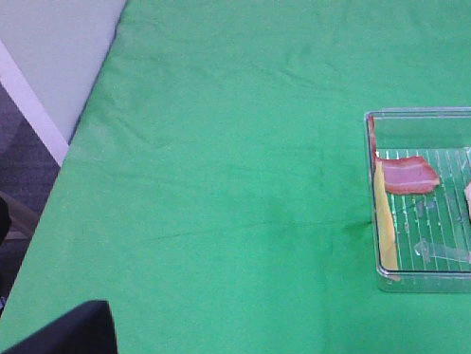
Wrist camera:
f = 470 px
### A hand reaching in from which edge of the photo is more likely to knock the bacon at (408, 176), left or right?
Right

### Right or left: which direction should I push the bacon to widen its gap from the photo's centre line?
Right

